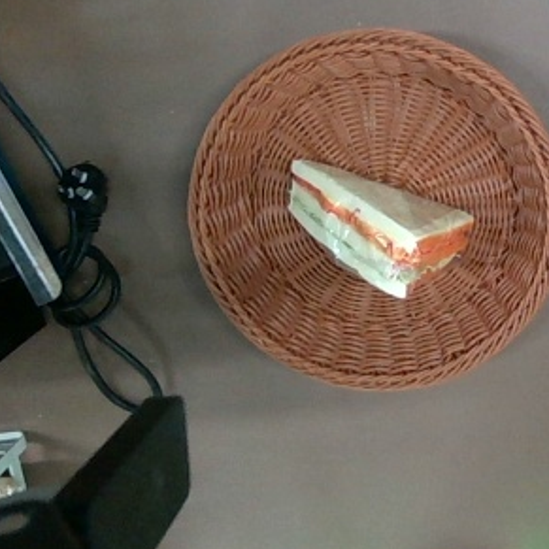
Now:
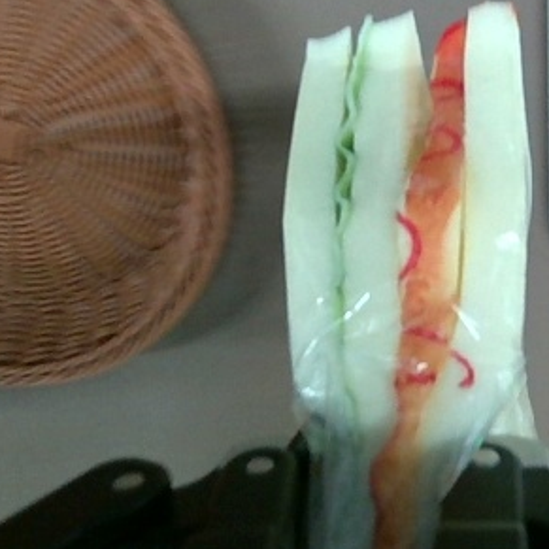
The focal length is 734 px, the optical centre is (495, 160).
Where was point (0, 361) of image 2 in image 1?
[376, 370]
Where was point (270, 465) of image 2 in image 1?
on the gripper
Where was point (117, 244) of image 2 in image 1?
[457, 282]
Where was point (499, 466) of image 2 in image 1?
on the gripper
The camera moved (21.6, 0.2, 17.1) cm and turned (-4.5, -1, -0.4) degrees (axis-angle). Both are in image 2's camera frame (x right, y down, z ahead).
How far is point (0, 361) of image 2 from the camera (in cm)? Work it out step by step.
In image 1: (376, 370)
Lens distortion: small
Without the rotation = (376, 370) rotated by (4.5, 1, 0.4) degrees = (390, 308)
Disparity in x = 390 - 0 = 390 px
Pixels from centre = 390 - 495 = -105 px
Depth = (focal length * move right - pixels from centre * move ahead) / disparity = (734 * 21.6 - (-105) * 17.1) / 390 = (15854.4 - (-1795.5)) / 390 = 17649.9 / 390 = 45.3 cm
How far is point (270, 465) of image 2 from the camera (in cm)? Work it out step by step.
In image 1: it moves with the camera, so can't triangulate
Depth ≈ 11.5 cm
